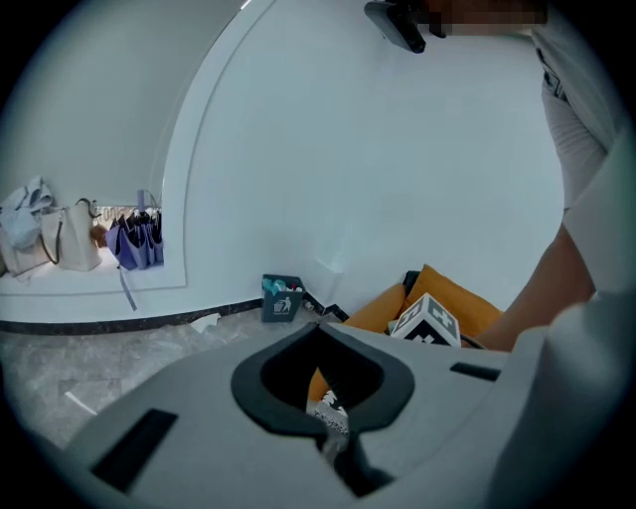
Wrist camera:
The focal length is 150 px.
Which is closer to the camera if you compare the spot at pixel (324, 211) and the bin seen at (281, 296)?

The bin seen at (281, 296).

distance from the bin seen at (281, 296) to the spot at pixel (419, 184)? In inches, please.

About 43.8 inches.

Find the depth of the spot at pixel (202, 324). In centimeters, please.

About 73.6 centimeters.

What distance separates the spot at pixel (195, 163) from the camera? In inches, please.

About 18.7 inches.

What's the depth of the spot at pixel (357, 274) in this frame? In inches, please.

About 43.2 inches.

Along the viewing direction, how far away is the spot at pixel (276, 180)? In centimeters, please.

About 78.5 centimeters.

